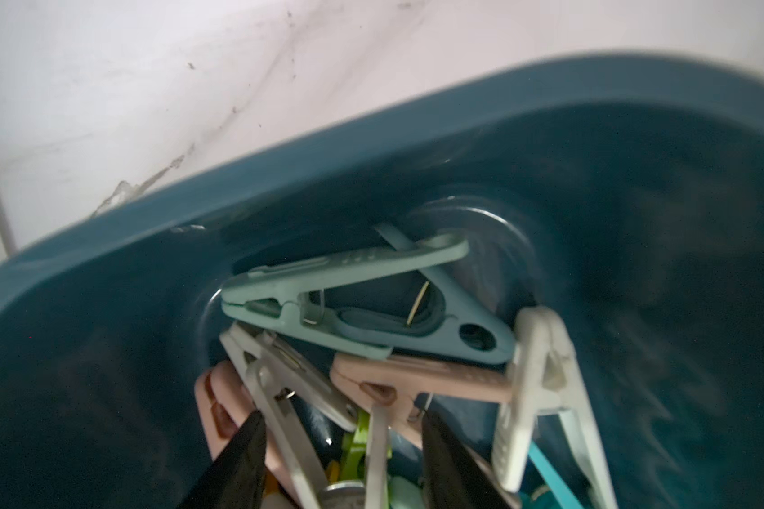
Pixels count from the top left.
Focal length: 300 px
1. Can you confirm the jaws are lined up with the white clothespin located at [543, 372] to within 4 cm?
No
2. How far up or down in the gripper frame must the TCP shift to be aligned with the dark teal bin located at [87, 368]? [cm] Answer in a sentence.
Shift 3.4 cm up to line up.
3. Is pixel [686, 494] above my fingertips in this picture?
No.
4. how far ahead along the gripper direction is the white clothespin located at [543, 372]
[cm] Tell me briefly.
The white clothespin located at [543, 372]: 0.7 cm.
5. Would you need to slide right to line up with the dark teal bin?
No
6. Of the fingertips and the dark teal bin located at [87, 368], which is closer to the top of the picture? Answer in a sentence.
The dark teal bin located at [87, 368] is closer to the top edge than the fingertips.
